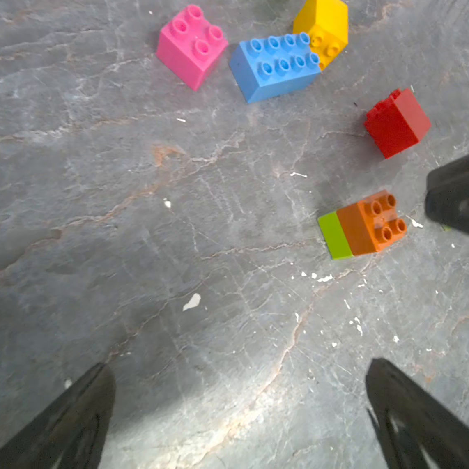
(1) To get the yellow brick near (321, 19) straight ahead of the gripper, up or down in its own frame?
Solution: Up
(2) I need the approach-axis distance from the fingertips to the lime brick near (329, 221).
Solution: 11.4 centimeters
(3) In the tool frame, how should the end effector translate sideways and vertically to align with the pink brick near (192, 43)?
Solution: Left by 2.7 centimeters, up by 10.3 centimeters
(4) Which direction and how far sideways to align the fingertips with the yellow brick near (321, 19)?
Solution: Right by 6.3 centimeters
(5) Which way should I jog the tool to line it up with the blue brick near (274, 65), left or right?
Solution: Right
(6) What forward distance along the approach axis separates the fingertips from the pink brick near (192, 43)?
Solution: 13.3 centimeters
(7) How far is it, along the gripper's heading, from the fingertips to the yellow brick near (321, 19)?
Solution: 19.0 centimeters
